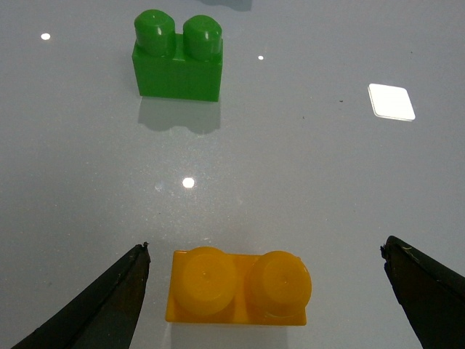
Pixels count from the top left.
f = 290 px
* **the yellow block observed depth:** 114mm
* **the green brick z distance from camera:** 206mm
* **d(the green brick at (x=176, y=65), the yellow block at (x=216, y=287)):** 157mm
* **width of the yellow block in scene:** 28mm
